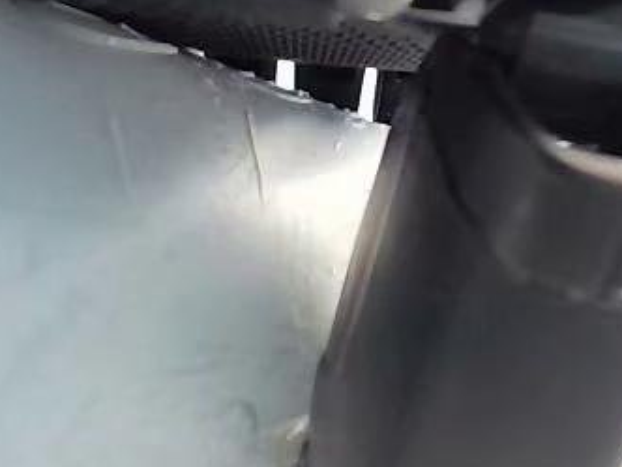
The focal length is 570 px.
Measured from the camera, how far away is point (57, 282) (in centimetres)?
8.2

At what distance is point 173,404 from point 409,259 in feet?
0.16

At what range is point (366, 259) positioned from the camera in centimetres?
7.0

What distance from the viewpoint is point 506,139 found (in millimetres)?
50

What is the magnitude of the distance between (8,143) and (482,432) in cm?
7.1

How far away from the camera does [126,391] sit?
8.7 centimetres

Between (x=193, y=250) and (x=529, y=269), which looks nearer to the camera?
(x=529, y=269)

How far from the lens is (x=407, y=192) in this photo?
0.06 metres

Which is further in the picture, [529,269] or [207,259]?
[207,259]

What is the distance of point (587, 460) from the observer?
67mm

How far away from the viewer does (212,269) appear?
0.295 ft

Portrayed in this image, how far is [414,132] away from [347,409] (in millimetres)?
36

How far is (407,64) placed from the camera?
80 millimetres

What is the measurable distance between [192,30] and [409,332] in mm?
47

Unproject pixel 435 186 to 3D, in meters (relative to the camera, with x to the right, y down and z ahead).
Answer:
(0.013, -0.005, 0.057)

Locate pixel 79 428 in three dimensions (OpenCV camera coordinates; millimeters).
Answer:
(-33, 27, 85)

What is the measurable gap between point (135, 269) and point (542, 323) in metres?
0.06

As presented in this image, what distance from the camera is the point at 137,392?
0.09m

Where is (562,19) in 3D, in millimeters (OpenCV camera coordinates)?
(22, -19, 48)

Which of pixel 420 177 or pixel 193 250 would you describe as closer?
pixel 420 177
